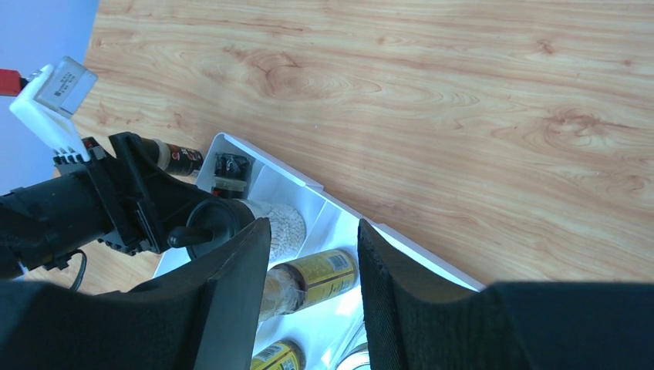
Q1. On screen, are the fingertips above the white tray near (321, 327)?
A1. Yes.

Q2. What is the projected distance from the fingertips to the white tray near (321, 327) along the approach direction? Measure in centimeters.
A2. Roughly 2.6 centimeters ahead of the tips.

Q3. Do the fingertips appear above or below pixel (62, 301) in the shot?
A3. The fingertips appear above pixel (62, 301) in the shot.

